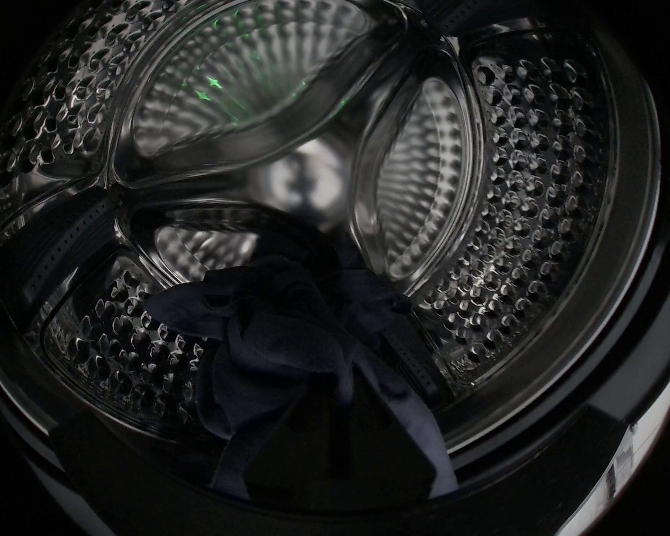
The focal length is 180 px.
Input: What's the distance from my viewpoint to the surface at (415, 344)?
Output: 21.7 centimetres
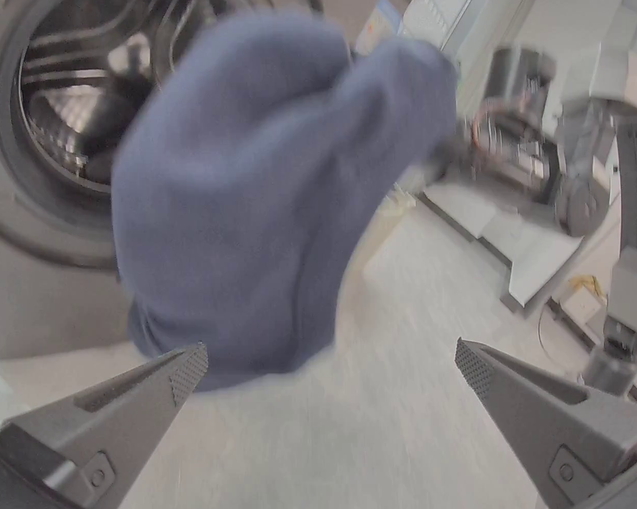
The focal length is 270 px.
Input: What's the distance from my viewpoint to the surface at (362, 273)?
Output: 107.2 centimetres
